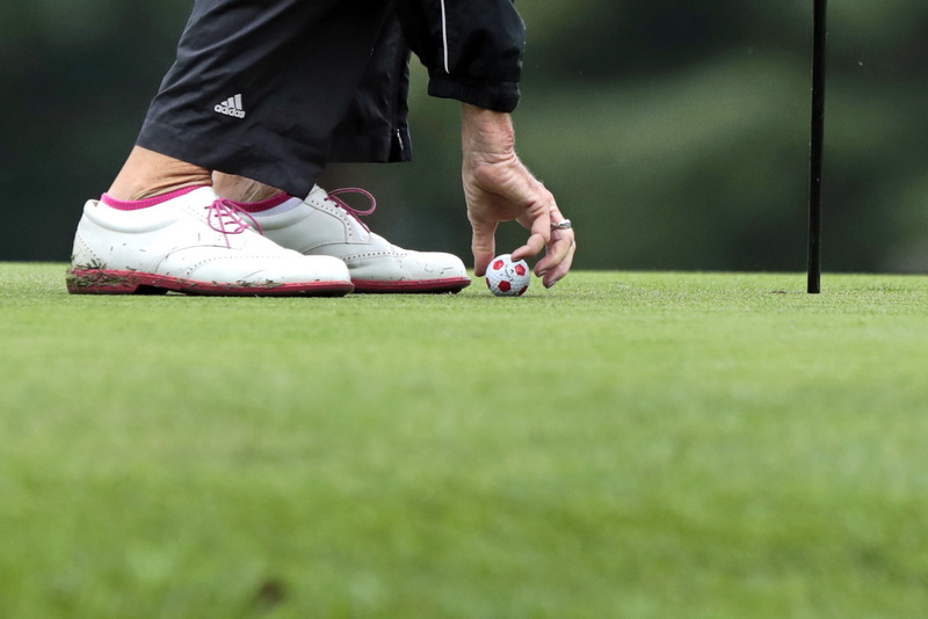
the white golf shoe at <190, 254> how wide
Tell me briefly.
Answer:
Looks like 0.10 metres.
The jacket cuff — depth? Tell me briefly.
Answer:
Looks like 1.86 metres.
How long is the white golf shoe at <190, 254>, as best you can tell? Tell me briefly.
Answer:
Roughly 0.26 metres.
